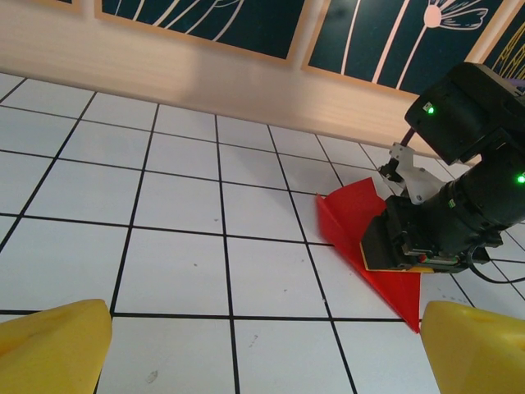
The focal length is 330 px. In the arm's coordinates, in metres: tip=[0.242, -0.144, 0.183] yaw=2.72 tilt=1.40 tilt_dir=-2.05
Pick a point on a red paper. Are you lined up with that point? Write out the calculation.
Red paper: pixel (349, 217)
Going straight down, the gripper lands: below the image
Gap right in the image ≈ 0.159 m
Gap up in the image ≈ 0.265 m
Image right, in the arm's axes = (cos(yaw), sin(yaw)) = (cos(2.72), sin(2.72)) = (-0.912, 0.409)
Image up, in the arm's axes = (-sin(yaw), cos(yaw)) = (-0.409, -0.912)
Move = gap right * image right + gap up * image up = 0.159 * (-0.912, 0.409) + 0.265 * (-0.409, -0.912) = (-0.253, -0.177) m
New position = tip + move = (0.242, -0.144) + (-0.253, -0.177) = (-0.011, -0.321) m
Length of the move = sqrt((-0.253)^2 + (-0.177)^2) = 0.309 m
Lined up (within 0.02 m)? 0.309 >= 0.02, so no
